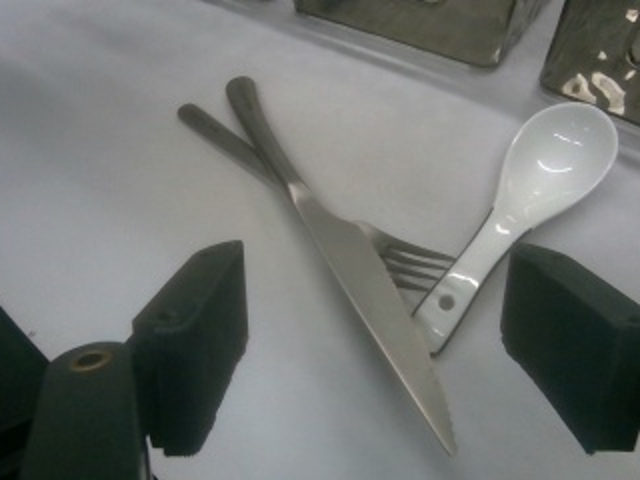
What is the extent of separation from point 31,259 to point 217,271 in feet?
0.60

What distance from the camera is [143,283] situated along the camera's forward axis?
0.669ft

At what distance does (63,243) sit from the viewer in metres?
0.22

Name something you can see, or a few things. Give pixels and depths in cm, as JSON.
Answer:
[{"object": "fork", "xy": [243, 151], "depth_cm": 23.6}]

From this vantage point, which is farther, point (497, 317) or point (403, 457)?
point (497, 317)

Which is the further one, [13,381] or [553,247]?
[13,381]

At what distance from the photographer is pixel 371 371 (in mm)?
167

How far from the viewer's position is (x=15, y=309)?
0.21 meters

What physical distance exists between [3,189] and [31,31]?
0.16 metres

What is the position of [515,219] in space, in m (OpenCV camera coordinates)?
(0.085, -0.009, 0.187)

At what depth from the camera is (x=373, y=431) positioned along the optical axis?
156 millimetres

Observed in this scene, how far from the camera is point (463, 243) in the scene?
191mm

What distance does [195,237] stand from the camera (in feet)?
0.70

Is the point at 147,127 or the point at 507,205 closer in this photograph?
the point at 507,205

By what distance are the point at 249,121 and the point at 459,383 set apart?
17.0cm

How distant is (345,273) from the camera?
17.1cm

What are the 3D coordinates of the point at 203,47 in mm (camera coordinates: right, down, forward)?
(-79, -131, 298)

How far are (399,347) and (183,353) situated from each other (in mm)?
96
